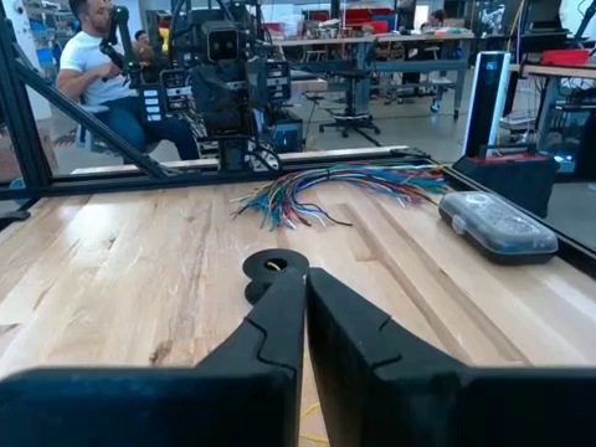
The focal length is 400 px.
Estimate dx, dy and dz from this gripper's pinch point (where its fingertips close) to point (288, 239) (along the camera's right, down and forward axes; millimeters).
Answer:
(-15, 2, 427)

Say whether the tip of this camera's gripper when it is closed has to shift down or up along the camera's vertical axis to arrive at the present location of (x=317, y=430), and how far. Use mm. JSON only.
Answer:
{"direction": "down", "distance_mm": 123}

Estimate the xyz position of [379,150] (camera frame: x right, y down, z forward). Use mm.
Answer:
(169, -153, 865)

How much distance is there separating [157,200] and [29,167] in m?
0.248

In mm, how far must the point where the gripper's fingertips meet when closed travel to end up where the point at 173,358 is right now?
269

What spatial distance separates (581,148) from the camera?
298.9 cm

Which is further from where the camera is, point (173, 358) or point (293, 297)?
point (173, 358)

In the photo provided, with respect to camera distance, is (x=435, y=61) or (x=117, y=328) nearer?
(x=117, y=328)

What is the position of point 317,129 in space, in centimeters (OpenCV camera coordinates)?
(18.3, -93.3, 404.0)

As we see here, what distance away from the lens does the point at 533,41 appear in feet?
11.637

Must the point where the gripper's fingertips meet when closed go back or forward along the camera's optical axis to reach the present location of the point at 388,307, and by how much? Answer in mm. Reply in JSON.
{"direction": "forward", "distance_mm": 292}

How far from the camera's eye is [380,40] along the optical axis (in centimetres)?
379.4

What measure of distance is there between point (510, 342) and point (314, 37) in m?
3.886

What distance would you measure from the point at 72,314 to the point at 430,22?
4.629m

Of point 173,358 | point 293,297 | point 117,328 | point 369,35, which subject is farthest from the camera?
point 369,35

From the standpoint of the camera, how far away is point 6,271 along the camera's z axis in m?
0.462

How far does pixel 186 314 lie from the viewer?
15.35 inches

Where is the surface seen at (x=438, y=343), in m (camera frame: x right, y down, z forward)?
(0.120, 0.103, 0.354)

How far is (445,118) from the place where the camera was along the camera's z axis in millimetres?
4588

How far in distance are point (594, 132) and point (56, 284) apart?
136.43 inches

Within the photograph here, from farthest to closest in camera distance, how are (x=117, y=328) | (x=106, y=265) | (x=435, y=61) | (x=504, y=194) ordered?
(x=435, y=61), (x=504, y=194), (x=106, y=265), (x=117, y=328)

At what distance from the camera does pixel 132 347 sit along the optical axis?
0.349m

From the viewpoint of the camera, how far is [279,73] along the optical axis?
59.1cm

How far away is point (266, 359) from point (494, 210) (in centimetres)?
52.5

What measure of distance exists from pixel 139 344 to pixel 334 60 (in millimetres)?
3857

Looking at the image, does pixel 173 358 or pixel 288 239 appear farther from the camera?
pixel 288 239

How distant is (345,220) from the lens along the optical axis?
58.6cm
